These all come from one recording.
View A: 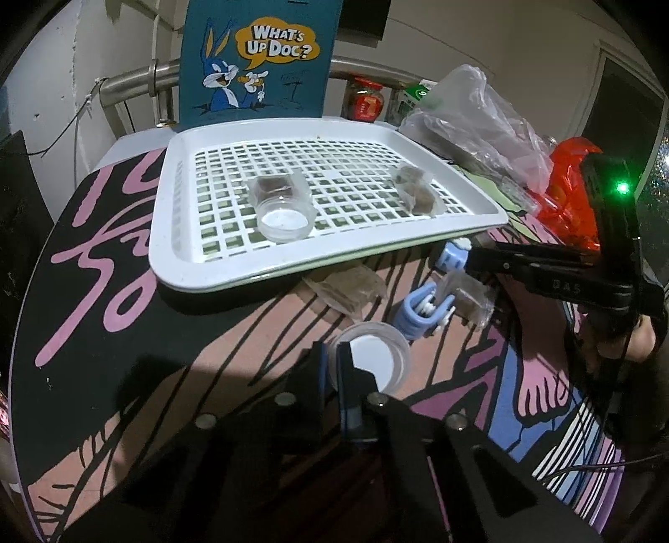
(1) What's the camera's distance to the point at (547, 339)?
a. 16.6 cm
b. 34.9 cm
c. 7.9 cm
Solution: a. 16.6 cm
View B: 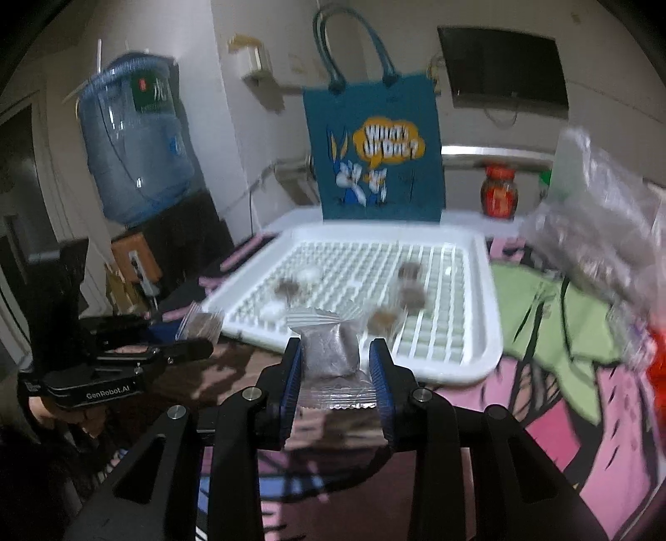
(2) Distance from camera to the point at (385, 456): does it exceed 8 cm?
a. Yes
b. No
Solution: a. Yes
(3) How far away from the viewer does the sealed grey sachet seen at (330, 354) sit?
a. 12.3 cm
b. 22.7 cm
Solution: a. 12.3 cm
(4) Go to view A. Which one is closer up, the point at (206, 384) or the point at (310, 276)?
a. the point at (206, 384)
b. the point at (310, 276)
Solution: a. the point at (206, 384)
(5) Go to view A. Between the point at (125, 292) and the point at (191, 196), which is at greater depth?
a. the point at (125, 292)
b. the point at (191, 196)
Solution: b. the point at (191, 196)
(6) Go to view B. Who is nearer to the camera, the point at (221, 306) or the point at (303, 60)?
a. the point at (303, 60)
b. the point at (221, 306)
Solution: b. the point at (221, 306)
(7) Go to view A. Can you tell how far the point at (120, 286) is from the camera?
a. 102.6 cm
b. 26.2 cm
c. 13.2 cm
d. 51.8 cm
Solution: c. 13.2 cm
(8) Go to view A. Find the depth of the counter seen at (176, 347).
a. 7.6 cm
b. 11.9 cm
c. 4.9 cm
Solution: b. 11.9 cm
